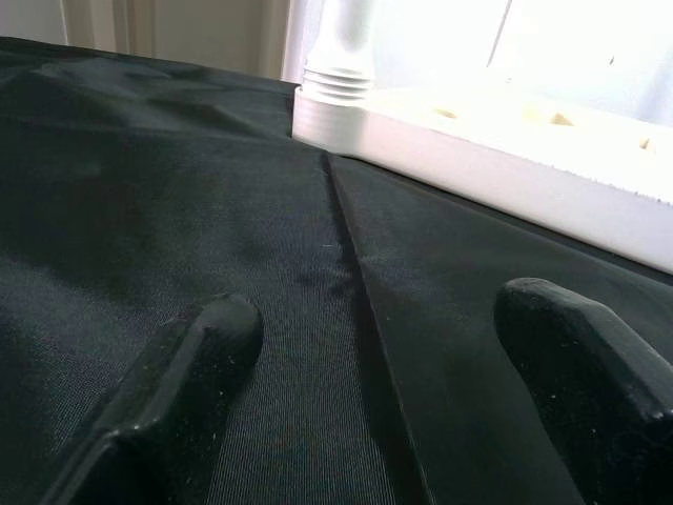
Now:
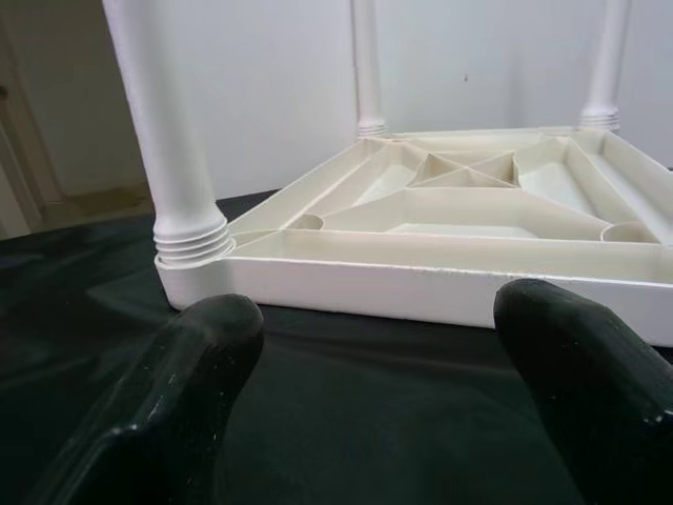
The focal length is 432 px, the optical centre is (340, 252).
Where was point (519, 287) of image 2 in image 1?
on the gripper
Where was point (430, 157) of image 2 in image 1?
[560, 112]
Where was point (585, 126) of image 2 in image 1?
out of view
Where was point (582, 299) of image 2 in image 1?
on the gripper
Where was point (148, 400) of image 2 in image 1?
on the gripper
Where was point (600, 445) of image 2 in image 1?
on the gripper
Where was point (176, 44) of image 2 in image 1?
out of view
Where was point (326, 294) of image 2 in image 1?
[442, 171]
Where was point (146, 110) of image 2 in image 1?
out of view
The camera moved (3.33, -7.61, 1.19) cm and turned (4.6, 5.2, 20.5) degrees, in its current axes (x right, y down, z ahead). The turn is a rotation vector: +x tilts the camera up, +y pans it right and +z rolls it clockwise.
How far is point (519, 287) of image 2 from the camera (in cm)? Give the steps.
In image 1: it moves with the camera, so can't triangulate
Depth by eye: about 9.6 cm
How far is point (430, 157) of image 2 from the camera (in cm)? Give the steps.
In image 1: (560, 112)
Lens distortion: small
Corrected for the turn = (560, 112) rotated by (-4.6, -5.2, -20.5) degrees = (456, 96)
Disparity in y = 96 - 157 = -61 px
Pixels from centre = 96 - 252 = -156 px
Depth = (focal length * move down - pixels from centre * move ahead) / disparity = (432 * (-7.61) - (-156) * 1.19) / (-61) = (-3287.52 - (-185.64)) / (-61) = -3101.88 / (-61) = 50.9 cm
